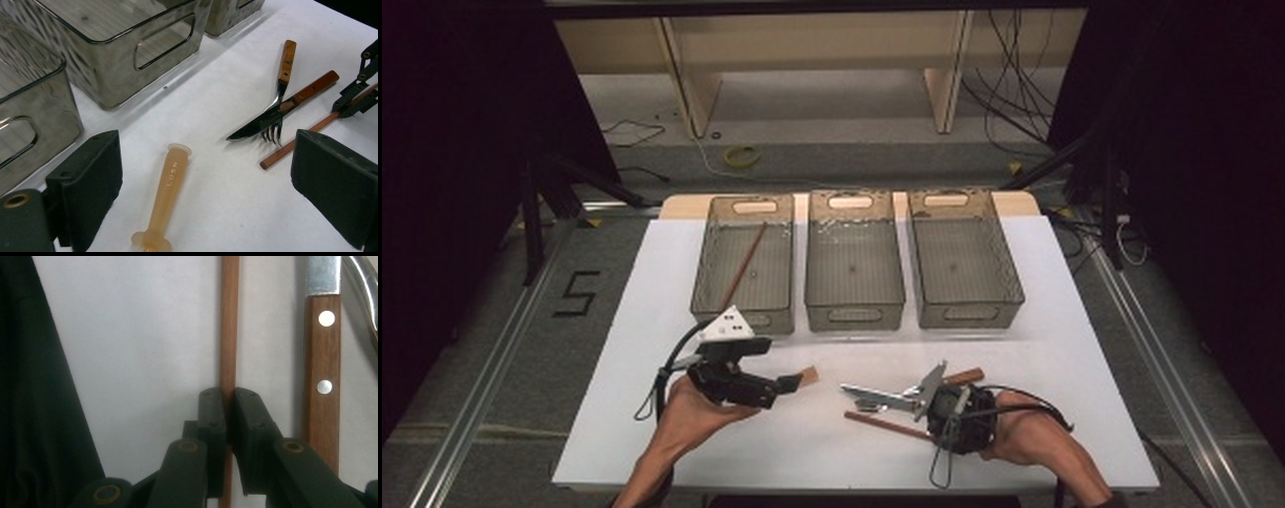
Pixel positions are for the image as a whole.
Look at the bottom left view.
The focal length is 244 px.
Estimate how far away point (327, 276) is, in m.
0.10
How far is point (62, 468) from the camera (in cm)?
16.4
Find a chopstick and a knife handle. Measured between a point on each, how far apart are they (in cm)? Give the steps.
Chopstick: pixel (228, 323), depth ≈ 10.4 cm
Knife handle: pixel (322, 378), depth ≈ 9.9 cm
Difference across the image ≈ 4.5 cm
Depth difference = 10.4 - 9.9 = 0.5 cm
Distance = √(difference across the image² + depth difference²) = √(4.5² + 0.5²) = 4.5 cm
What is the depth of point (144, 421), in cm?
11.0
